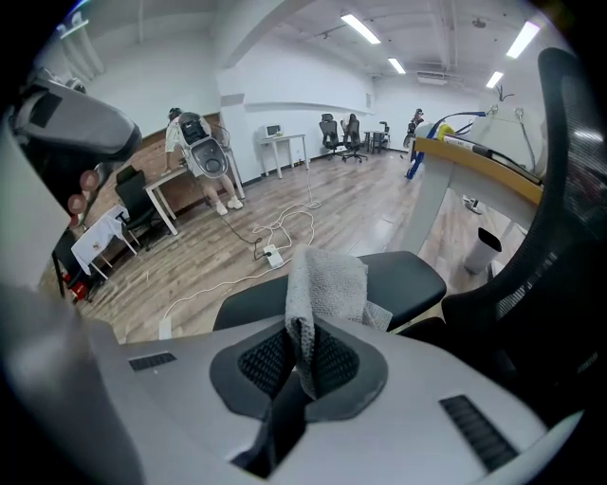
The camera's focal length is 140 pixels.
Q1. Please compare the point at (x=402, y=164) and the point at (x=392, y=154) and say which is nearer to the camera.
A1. point at (x=402, y=164)

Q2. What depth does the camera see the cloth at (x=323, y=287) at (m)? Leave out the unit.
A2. 0.12

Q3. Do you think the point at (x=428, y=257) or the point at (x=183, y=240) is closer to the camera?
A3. point at (x=428, y=257)

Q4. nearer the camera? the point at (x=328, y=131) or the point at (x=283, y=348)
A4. point at (x=283, y=348)

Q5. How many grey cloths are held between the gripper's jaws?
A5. There is one grey cloth held between the gripper's jaws.

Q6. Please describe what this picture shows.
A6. The picture shows a wide-angle view of a white-walled room with a wood-patterned floor, tables, office chairs, cables and people in the background, while a gripper in the foreground holds a grey cloth.

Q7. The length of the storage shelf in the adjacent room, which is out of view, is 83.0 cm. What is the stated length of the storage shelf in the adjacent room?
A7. The stated length of the storage shelf is 83.0 cm.

